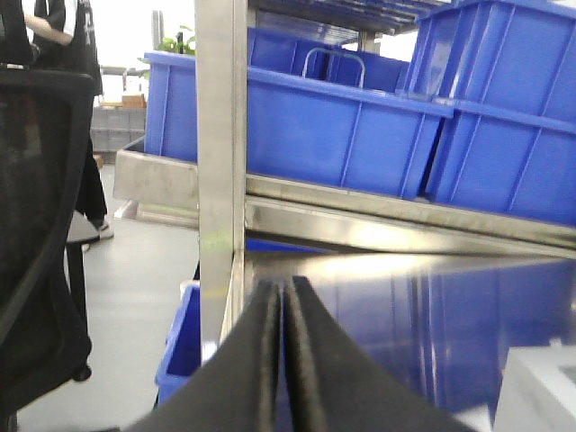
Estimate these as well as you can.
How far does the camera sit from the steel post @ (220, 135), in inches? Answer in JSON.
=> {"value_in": 23.3}
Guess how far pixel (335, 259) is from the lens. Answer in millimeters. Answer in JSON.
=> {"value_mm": 612}
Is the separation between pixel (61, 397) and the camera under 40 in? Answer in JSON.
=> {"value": false}
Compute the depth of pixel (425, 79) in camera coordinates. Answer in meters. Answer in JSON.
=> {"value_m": 0.875}
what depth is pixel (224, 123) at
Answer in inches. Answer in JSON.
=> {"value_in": 23.1}
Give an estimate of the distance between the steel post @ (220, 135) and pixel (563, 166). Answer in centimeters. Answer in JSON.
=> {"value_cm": 54.9}
